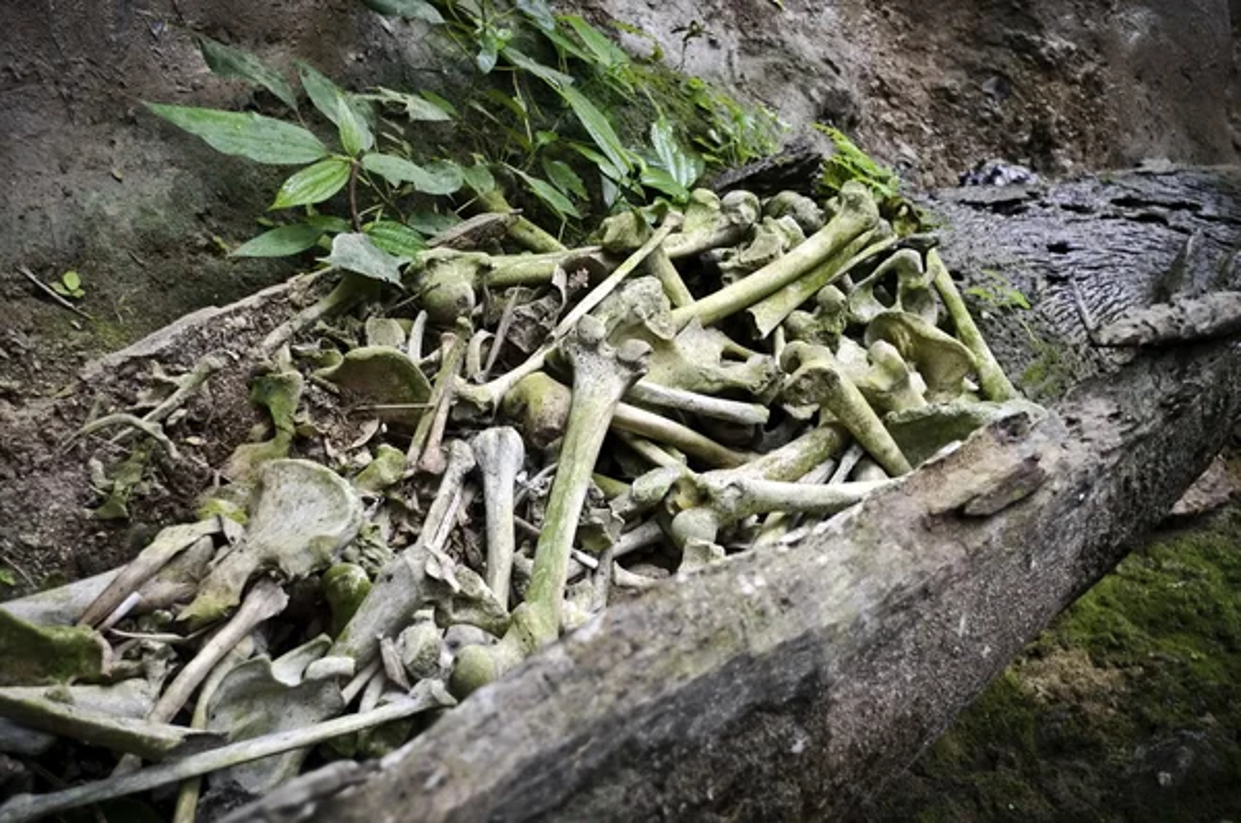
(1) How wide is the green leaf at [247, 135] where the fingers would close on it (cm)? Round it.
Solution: Probably around 5 cm.
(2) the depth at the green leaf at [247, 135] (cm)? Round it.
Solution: 170 cm, roughly.
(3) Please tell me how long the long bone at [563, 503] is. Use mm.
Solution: Maybe 392 mm.
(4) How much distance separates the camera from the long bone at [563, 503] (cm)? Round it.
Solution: Somewhere near 153 cm.
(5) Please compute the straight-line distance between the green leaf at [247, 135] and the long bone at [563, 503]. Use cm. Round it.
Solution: Somewhere around 56 cm.
